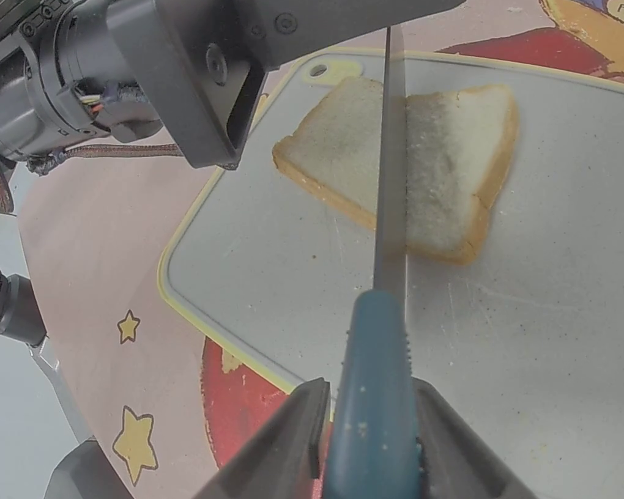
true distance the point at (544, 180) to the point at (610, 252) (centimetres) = 4
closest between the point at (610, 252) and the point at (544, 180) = point at (610, 252)
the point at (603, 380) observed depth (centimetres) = 8
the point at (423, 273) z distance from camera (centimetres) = 12
